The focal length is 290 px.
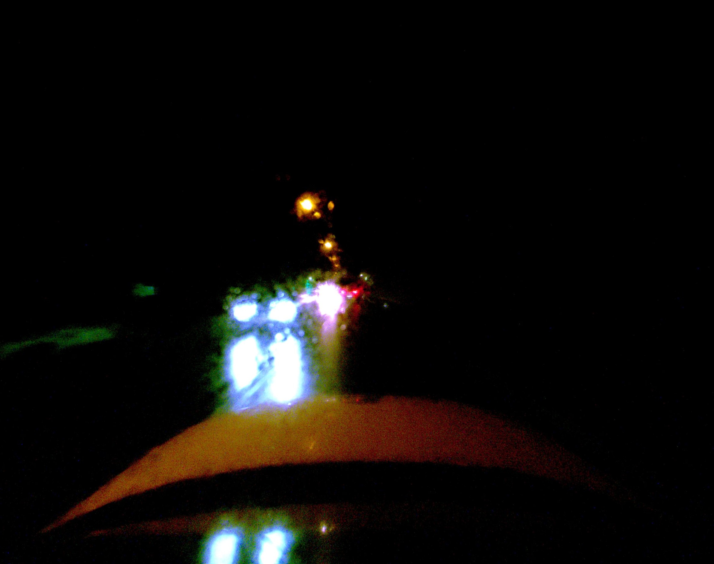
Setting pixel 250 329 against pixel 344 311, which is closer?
pixel 250 329

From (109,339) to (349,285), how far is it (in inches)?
877

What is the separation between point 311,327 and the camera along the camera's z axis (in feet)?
35.8

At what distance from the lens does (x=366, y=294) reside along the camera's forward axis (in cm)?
2910

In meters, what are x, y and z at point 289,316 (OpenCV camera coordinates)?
(-3.05, 1.51, 12.82)

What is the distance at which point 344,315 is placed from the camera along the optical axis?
28.8 metres

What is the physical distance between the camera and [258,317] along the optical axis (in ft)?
40.8

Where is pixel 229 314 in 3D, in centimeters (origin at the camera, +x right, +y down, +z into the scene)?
(-670, 166, 1503)

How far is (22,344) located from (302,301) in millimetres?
8495

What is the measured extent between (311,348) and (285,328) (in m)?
5.21

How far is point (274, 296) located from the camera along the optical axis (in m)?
12.6

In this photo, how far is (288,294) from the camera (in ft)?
41.8

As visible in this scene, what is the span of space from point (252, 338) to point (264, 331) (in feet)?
2.05

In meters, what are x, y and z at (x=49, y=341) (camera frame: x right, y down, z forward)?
(-6.73, 1.28, 6.19)

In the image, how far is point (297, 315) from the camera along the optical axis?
1289 centimetres

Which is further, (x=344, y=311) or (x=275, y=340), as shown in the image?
(x=344, y=311)

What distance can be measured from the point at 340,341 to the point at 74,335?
646cm

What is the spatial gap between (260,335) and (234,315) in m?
3.78

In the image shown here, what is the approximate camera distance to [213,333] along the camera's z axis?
10.1m

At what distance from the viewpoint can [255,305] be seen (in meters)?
12.5
